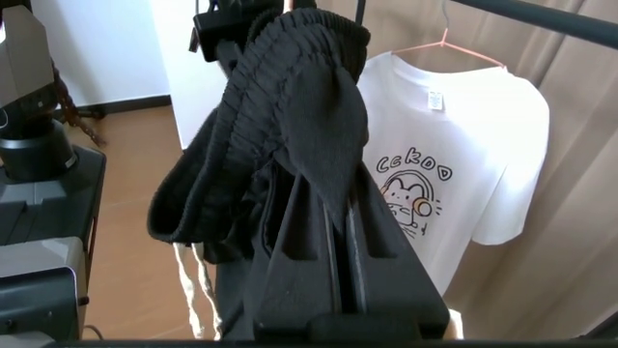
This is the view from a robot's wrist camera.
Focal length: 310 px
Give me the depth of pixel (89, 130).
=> 2.137 metres
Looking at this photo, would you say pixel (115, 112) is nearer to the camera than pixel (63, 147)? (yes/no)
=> No
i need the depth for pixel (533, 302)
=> 0.930 metres
